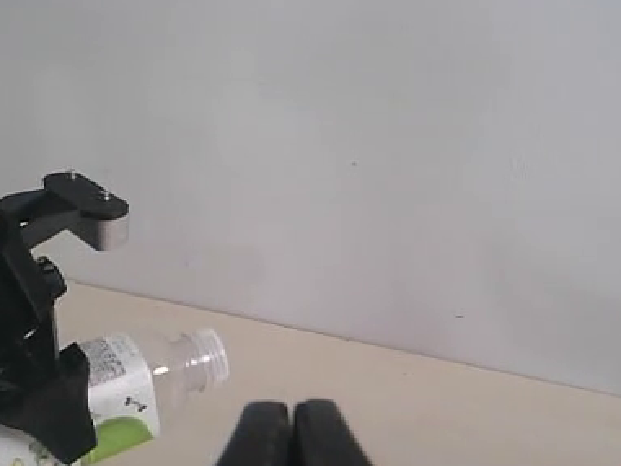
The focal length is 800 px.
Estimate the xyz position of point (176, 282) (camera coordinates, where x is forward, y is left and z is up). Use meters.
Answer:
(0.737, 0.123, -0.046)

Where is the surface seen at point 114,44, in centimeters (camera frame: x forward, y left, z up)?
(63.5, 15.5, 14.9)

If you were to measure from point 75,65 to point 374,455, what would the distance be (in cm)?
38.8

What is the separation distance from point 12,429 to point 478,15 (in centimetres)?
38.4

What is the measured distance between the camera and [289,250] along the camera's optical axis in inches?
26.62

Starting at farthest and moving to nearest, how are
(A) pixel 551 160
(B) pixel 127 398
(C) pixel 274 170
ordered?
(C) pixel 274 170
(A) pixel 551 160
(B) pixel 127 398

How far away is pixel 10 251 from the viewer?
0.373 meters

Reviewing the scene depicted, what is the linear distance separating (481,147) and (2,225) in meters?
0.341

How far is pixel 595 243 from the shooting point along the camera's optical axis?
0.584 metres

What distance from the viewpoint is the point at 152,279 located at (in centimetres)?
74.5

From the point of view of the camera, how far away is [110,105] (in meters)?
0.664

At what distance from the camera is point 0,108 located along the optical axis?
702 mm

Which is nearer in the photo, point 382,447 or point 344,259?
point 382,447

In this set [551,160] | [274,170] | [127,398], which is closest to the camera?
[127,398]

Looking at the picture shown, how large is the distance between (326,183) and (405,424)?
194mm

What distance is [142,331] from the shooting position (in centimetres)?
70.5

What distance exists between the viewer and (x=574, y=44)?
0.526m

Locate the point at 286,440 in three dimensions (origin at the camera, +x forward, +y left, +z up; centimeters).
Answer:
(10.1, 0.3, -2.6)

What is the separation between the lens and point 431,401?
626mm

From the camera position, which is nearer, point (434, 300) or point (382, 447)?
point (382, 447)

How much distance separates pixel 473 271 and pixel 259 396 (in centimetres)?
19.3

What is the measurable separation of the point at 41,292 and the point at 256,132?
28.1cm

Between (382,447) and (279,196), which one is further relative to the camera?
(279,196)
